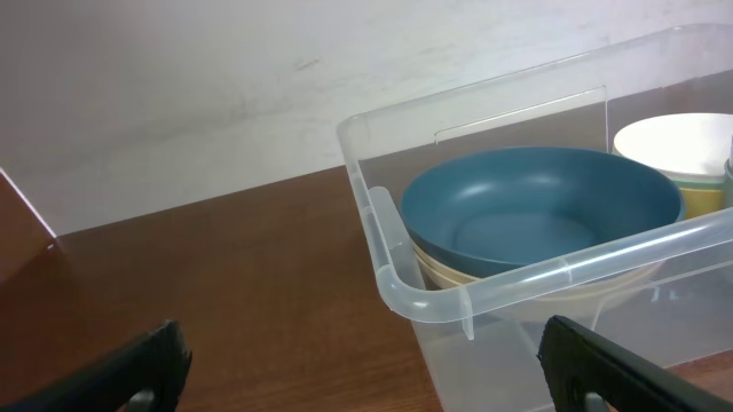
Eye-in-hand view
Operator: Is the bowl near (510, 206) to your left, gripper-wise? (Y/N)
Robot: N
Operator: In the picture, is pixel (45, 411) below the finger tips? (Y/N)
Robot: Y
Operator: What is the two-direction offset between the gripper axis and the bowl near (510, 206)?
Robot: right by 14.2 cm; down by 9.0 cm
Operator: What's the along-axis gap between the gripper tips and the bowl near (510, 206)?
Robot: 26.2 cm
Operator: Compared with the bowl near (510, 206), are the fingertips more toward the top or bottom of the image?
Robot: bottom
